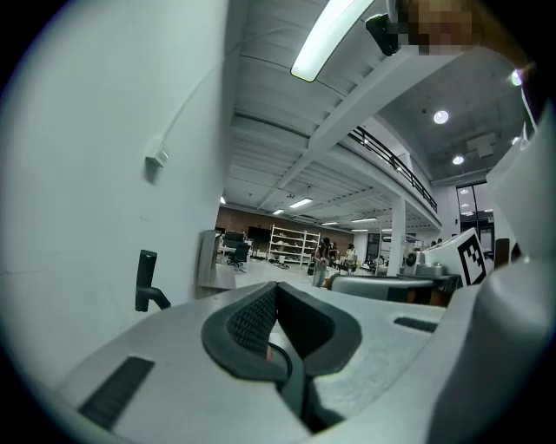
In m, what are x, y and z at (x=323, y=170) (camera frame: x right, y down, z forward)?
(0.918, -1.007, 2.440)

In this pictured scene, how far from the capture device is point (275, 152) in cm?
212.6

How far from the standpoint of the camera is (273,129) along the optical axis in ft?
5.038

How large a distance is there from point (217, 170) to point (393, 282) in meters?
1.768

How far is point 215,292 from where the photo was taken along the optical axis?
130.8cm

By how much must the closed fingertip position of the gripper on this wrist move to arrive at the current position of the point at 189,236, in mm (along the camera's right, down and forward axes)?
(-763, 82, 893)

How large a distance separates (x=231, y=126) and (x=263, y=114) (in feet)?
1.399

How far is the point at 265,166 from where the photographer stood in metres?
2.675

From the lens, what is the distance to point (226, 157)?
5.776 feet

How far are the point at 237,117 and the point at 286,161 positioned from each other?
3.972 ft

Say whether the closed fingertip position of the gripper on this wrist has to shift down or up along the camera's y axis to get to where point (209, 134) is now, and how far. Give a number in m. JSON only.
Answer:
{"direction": "up", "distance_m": 0.752}

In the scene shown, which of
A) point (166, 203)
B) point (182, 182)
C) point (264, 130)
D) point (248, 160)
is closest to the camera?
point (166, 203)

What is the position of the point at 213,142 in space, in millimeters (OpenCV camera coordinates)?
(-589, -719, 1029)

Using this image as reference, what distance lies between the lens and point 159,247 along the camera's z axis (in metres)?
0.545

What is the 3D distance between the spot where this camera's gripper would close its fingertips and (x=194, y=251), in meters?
1.387

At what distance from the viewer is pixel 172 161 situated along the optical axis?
516mm

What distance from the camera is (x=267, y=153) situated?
7.180 feet

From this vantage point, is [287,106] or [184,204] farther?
[287,106]

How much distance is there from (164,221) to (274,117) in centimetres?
163.7

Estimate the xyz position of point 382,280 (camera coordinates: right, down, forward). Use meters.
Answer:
(0.085, 0.048, 0.083)

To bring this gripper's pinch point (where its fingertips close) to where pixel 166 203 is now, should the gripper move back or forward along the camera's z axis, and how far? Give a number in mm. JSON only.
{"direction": "forward", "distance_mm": 448}

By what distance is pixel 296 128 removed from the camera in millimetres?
1532

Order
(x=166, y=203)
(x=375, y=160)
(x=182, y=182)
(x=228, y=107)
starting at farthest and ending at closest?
1. (x=375, y=160)
2. (x=228, y=107)
3. (x=182, y=182)
4. (x=166, y=203)

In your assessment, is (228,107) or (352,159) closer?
(228,107)

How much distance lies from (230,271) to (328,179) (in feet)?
8.805

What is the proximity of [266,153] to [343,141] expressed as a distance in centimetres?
131.3

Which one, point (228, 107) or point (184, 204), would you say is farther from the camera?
point (228, 107)
